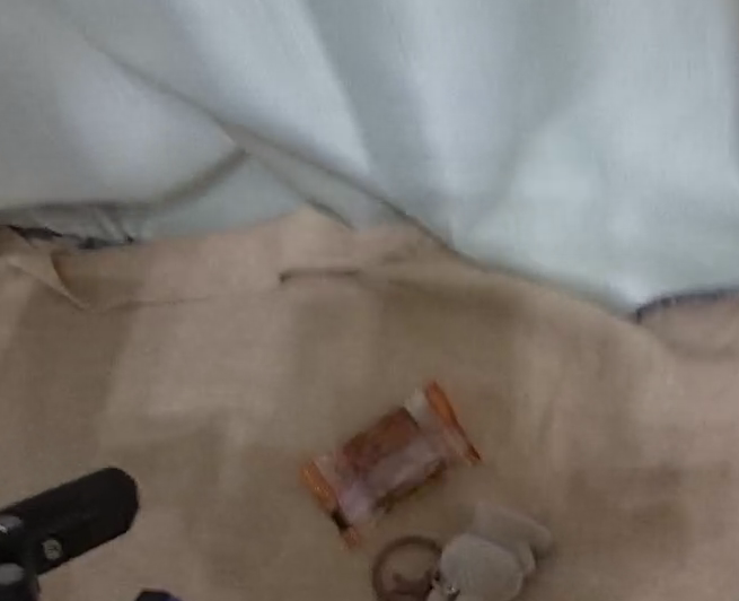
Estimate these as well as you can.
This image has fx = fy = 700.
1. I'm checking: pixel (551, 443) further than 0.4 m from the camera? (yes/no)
No
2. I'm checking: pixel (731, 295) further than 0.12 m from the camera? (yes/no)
Yes
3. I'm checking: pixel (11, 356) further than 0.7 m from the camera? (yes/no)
No
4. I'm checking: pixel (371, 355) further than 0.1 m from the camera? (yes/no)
Yes
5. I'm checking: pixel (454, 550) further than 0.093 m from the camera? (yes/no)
Yes
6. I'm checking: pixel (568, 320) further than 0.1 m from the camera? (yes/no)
Yes
